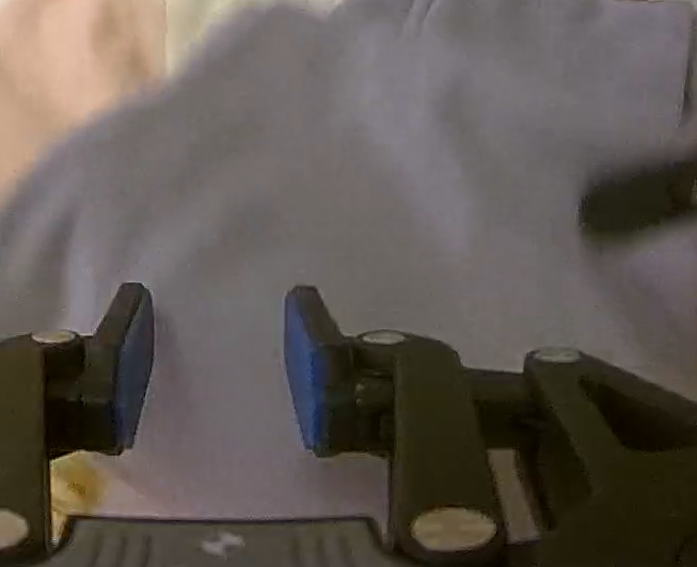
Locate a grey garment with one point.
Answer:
(398, 122)

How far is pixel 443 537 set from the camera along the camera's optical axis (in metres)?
0.066

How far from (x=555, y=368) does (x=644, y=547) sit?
1.43 inches

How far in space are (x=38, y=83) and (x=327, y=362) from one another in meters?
0.214

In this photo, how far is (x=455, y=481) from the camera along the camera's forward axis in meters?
0.075

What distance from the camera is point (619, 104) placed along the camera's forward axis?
0.272 meters

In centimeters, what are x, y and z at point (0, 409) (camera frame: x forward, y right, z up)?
(8.4, -3.8, -1.6)

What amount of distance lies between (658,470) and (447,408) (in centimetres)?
2.6

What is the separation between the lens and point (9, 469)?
0.072m

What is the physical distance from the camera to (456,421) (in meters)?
0.087

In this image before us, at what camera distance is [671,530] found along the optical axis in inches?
2.56

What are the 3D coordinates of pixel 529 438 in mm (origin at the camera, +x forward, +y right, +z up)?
(94, 22, -19)

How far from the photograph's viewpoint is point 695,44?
30.0 cm

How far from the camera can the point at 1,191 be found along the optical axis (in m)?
0.241
